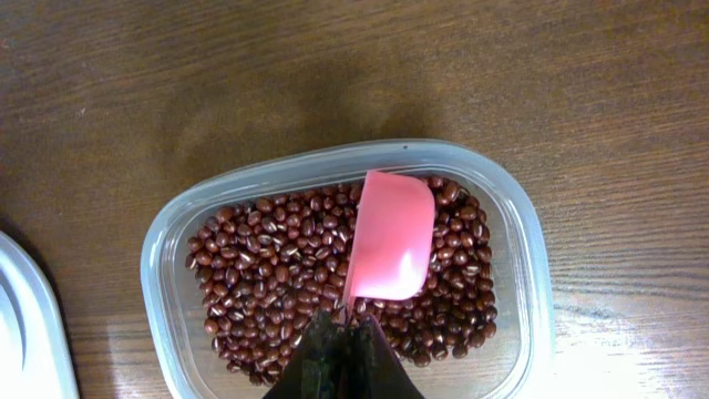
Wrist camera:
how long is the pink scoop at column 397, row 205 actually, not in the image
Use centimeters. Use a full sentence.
Measured along its longest side, the pink scoop at column 397, row 205 is about 4.1 centimeters.
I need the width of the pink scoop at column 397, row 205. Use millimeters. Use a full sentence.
Width-wise, the pink scoop at column 397, row 205 comes in at 24 millimeters.
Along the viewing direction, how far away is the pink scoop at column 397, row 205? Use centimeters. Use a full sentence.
The pink scoop at column 397, row 205 is at a depth of 11.4 centimeters.
